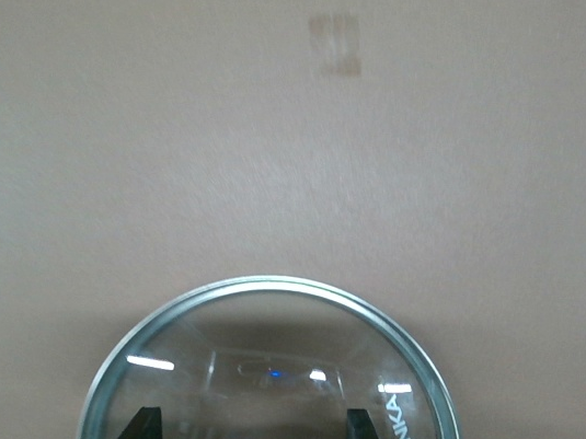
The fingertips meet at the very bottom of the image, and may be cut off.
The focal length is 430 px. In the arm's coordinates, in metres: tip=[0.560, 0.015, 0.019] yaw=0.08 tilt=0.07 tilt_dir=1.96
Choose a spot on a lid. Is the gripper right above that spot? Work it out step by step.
Lid: at (251, 361)
Going straight down, the gripper lands at: (253, 425)
Offset right in the image ≈ -0.003 m
Offset up in the image ≈ 0.018 m
Image right, in the arm's axes = (cos(yaw), sin(yaw)) = (cos(0.08), sin(0.08)) = (0.997, 0.080)
Image up, in the arm's axes = (-sin(yaw), cos(yaw)) = (-0.080, 0.997)
Move = offset right × image right + offset up × image up = -0.003 × (0.997, 0.080) + 0.018 × (-0.080, 0.997) = (-0.004, 0.018) m
Goal = tip + move = (0.560, 0.015) + (-0.004, 0.018) = (0.556, 0.033) m
Length of the move = √((-0.004)² + 0.018²) = 0.018 m
Lined up (within 0.02 m)? 0.018 < 0.02, so yes
